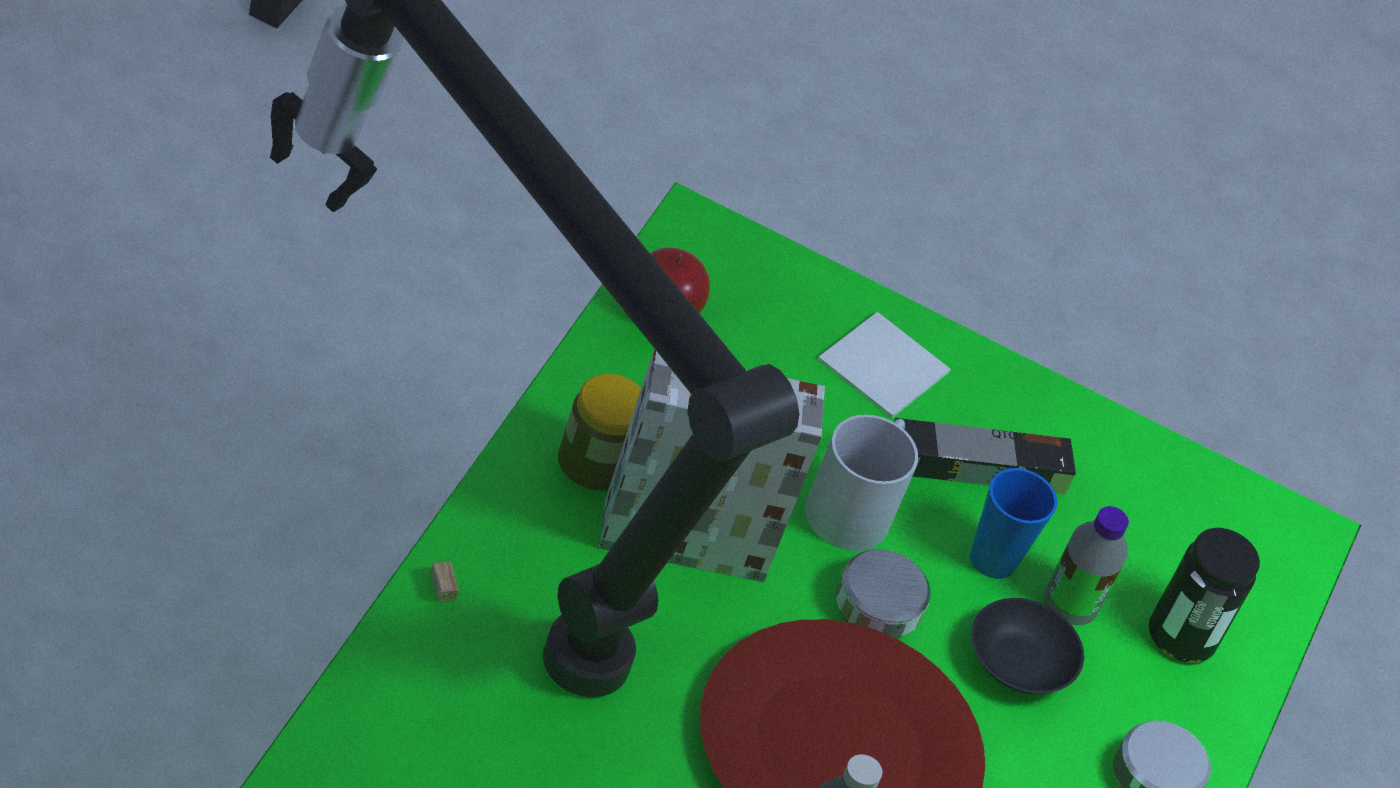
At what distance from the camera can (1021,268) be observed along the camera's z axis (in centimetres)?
483.2

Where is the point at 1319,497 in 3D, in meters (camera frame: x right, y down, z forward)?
(0.853, 0.142, 4.669)

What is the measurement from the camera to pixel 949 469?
3303 millimetres

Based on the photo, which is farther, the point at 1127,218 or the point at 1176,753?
the point at 1127,218

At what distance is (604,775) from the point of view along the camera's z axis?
2.994 meters

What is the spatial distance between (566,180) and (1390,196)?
100.44 inches

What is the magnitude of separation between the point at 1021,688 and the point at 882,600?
0.152m

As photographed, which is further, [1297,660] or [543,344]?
[543,344]

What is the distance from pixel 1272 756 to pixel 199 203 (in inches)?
62.69

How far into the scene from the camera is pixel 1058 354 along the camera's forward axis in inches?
186.44

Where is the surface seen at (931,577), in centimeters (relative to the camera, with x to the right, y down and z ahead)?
(22.0, 17.5, 323.0)

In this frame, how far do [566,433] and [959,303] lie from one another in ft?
5.434

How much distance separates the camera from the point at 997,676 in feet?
10.282

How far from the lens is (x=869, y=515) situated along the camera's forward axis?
3.191 metres

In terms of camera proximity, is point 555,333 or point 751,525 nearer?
point 751,525

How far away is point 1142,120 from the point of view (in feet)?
16.734

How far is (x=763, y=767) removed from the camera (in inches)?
119.38
